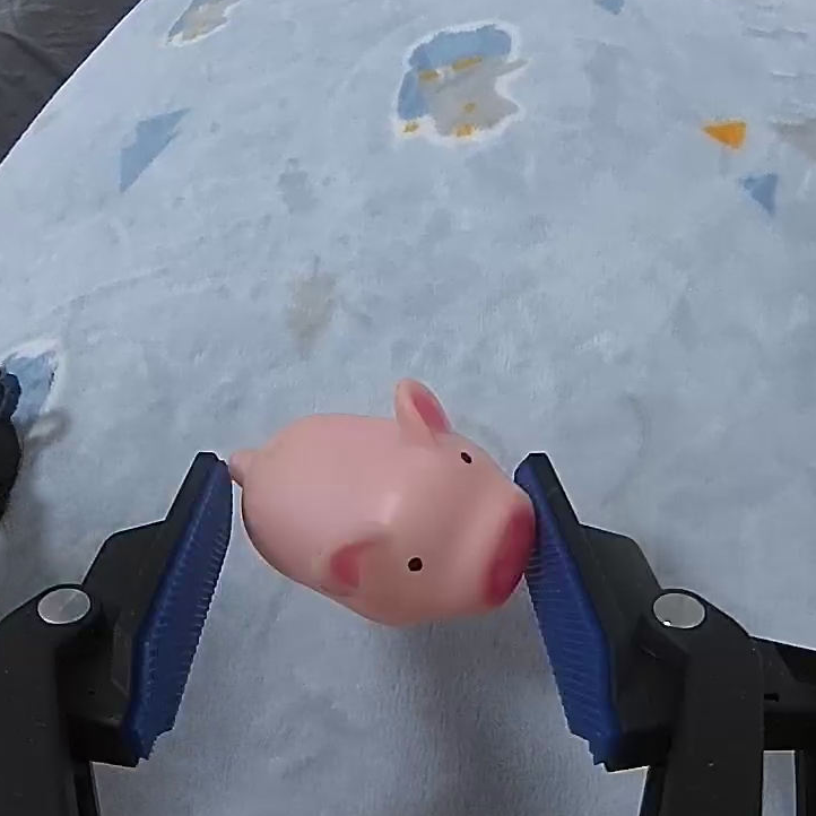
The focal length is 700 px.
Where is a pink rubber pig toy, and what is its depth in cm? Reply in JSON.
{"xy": [396, 523], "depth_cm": 9.5}
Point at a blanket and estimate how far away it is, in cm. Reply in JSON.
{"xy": [650, 246], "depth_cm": 18.7}
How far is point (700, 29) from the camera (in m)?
0.245
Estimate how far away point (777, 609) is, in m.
0.118
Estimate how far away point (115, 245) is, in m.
0.265
